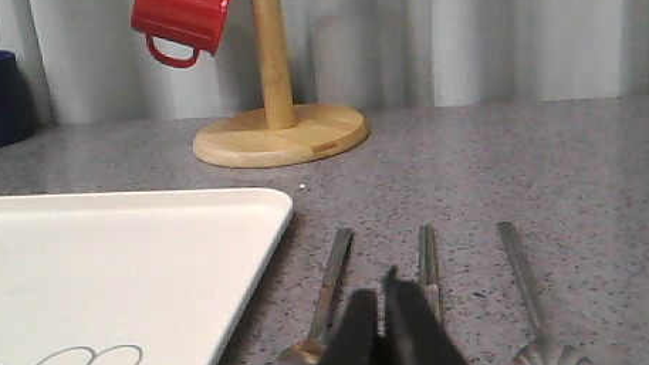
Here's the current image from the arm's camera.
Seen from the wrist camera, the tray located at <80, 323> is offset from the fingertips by 0.146 meters left.
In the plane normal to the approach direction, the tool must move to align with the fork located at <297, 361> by 0.034 meters left and 0.104 meters down.
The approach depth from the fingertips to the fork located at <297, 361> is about 0.129 meters.
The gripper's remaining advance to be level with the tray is 0.191 meters.
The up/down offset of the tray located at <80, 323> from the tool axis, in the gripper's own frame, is 0.129 meters down.
